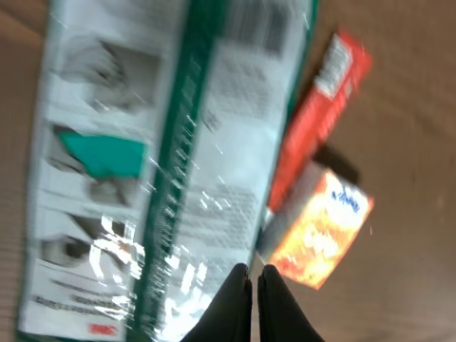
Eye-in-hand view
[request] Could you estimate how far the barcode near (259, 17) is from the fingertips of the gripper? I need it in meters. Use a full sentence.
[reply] Measured from the fingertips, the barcode near (259, 17) is 0.141 m away.
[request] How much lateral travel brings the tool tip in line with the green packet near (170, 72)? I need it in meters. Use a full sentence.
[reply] The arm's lateral step to align the jaws with the green packet near (170, 72) is 0.043 m left.
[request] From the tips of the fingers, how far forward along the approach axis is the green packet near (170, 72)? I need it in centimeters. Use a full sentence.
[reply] In the pointing direction, the distance still to close between the jaws and the green packet near (170, 72) is 10.1 cm.
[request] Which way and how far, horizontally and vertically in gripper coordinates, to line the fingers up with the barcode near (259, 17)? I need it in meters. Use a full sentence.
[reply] The sideways and vertical offset from the gripper's axis to the barcode near (259, 17) is 0.005 m right and 0.074 m up.
